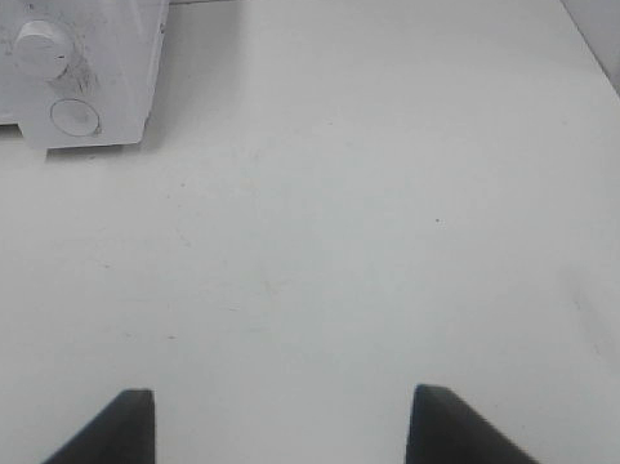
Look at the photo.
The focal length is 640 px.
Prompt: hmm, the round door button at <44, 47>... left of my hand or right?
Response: I'd say left.

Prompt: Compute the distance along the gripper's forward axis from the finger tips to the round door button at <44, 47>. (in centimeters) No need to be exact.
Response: 36 cm in the pointing direction.

